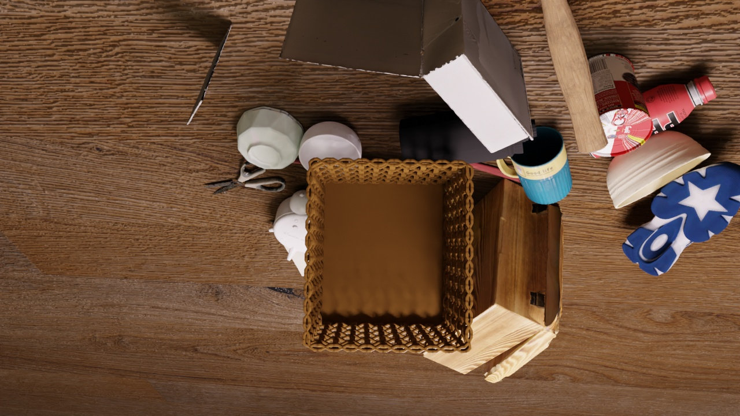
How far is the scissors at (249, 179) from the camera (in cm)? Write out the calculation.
Edges: (204, 184), (285, 181)
Real span across the view ≈ 15.2 cm
Apparent span = √((285 - 204)² + (184 - 181)²) = 81 px
Focal length ≈ 530 px
Depth = focal length · real span / apparent span = 530 · 15.2 / 81 = 99.5 cm
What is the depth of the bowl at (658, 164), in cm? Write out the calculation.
Edges: (610, 196), (701, 145)
Real span across the view ≈ 16.2 cm
Apparent span = √((701 - 610)² + (196 - 145)²) = 104 px
Depth = focal length · real span / apparent span = 530 · 16.2 / 104 = 82.6 cm
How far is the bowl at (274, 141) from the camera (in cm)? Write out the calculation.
Edges: (236, 133), (303, 133)
Real span across the view ≈ 11.2 cm
Apparent span = 303 - 236 = 67 px
Depth = focal length · real span / apparent span = 530 · 11.2 / 67 = 88.6 cm
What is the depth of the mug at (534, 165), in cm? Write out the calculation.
Edges: (523, 143), (566, 195)
Real span across the view ≈ 11.2 cm
Apparent span = √((566 - 523)² + (195 - 143)²) = 67 px
Depth = focal length · real span / apparent span = 530 · 11.2 / 67 = 88.6 cm
